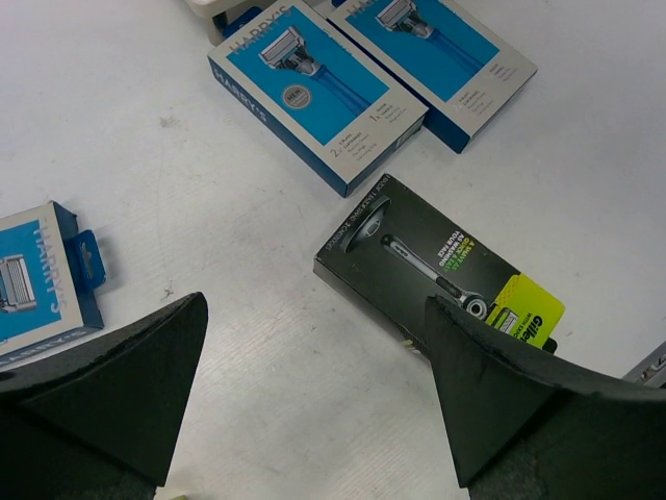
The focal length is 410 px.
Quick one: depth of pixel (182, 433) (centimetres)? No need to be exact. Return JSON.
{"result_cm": 33}
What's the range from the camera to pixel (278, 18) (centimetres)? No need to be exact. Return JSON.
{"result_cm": 40}
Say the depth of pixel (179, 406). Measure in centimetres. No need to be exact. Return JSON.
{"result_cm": 12}
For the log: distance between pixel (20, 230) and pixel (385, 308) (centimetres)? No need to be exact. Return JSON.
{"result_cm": 31}
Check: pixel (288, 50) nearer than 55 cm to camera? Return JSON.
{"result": true}
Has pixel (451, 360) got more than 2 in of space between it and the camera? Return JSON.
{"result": true}
